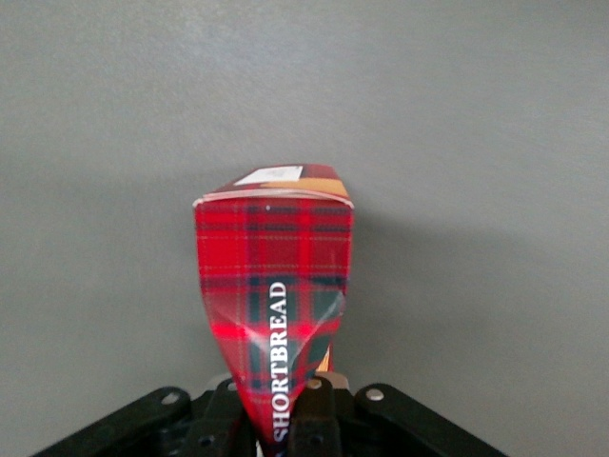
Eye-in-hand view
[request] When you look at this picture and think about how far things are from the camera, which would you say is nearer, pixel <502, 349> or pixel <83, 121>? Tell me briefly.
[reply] Between pixel <502, 349> and pixel <83, 121>, the one more in the foreground is pixel <83, 121>.
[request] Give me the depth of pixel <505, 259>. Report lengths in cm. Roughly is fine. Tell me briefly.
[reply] Pixel <505, 259> is at a depth of 23 centimetres.
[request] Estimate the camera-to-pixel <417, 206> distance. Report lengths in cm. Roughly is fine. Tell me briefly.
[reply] The estimated depth of pixel <417, 206> from the camera is 22 centimetres.
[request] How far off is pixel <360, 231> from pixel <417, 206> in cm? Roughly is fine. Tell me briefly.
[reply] The real-world distance between pixel <417, 206> and pixel <360, 231> is approximately 4 centimetres.
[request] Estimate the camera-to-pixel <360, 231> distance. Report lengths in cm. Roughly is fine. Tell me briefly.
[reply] Relative to the camera, pixel <360, 231> sits at a depth of 22 centimetres.
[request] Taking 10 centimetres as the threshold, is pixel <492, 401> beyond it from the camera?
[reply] yes
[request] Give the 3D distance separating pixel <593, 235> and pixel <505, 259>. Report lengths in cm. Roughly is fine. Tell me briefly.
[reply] Measured point to point, pixel <593, 235> and pixel <505, 259> are 6 centimetres apart.
